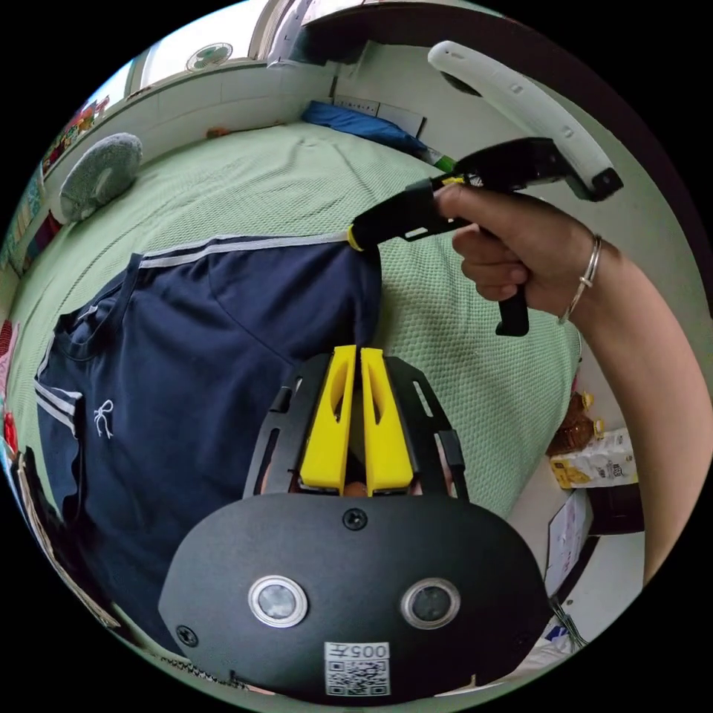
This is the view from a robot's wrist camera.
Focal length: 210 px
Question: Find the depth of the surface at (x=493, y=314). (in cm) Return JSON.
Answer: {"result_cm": 33.7}

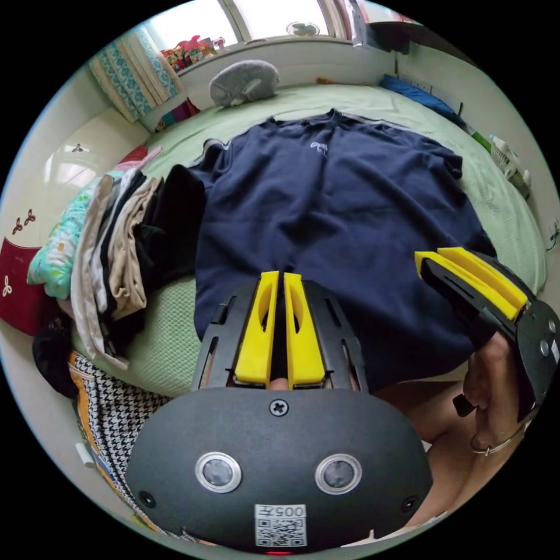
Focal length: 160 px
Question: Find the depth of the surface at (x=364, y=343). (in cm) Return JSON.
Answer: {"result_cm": 19.2}

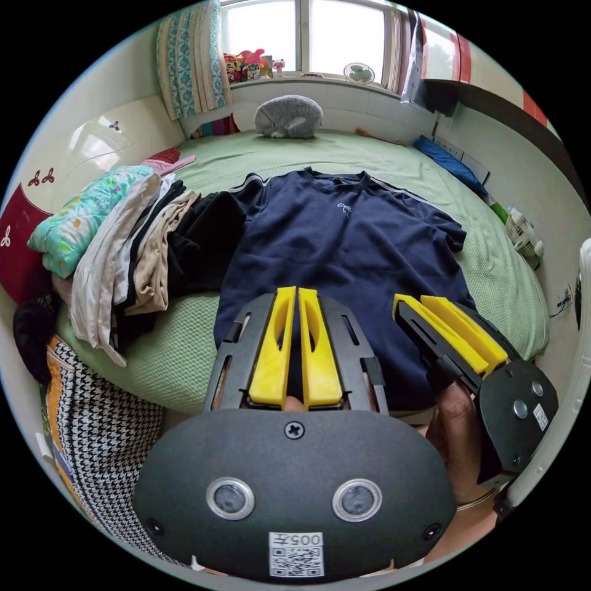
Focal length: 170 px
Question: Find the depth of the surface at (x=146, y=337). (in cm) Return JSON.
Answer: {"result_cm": 29.8}

